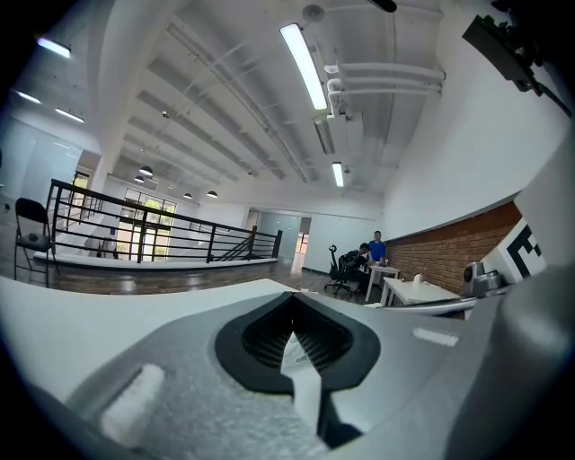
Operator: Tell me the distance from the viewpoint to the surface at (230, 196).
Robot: Around 6.10m
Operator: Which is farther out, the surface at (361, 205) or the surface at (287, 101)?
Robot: The surface at (361, 205)
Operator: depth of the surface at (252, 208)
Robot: Around 5.82m
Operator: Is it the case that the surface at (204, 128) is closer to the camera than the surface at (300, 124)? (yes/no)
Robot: No
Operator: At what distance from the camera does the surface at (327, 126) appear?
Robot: Around 1.82m
